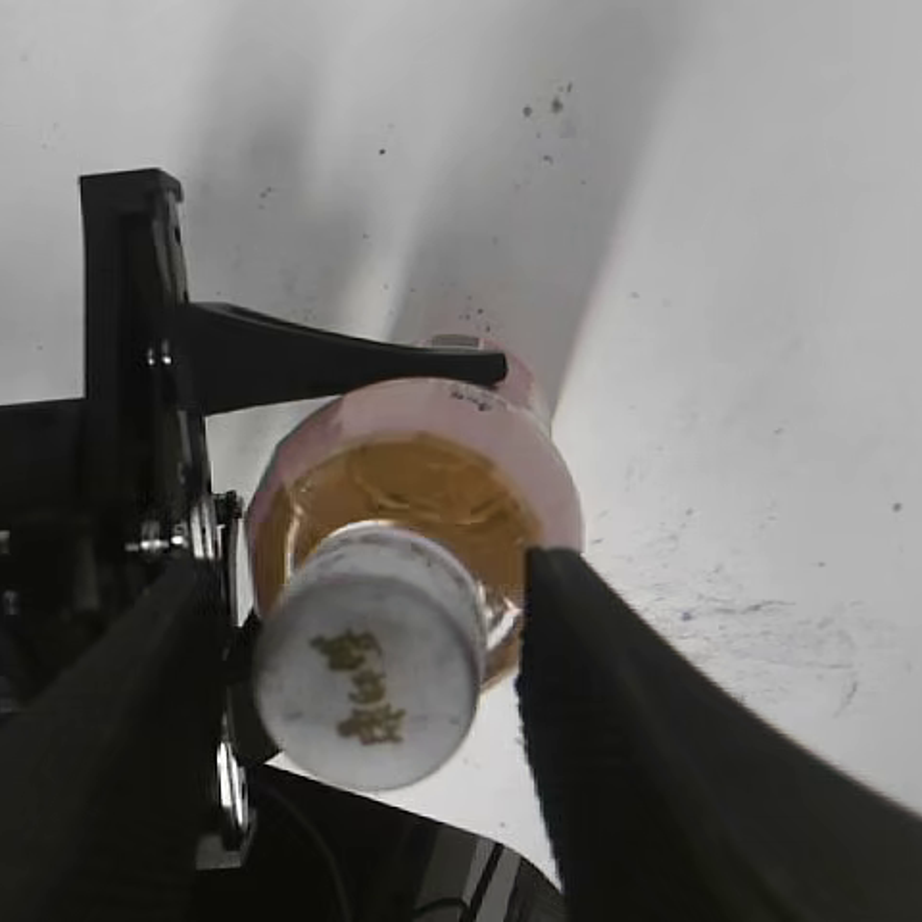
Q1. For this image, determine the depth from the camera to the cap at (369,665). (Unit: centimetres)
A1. 11.6 centimetres

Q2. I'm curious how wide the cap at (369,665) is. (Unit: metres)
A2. 0.028 metres

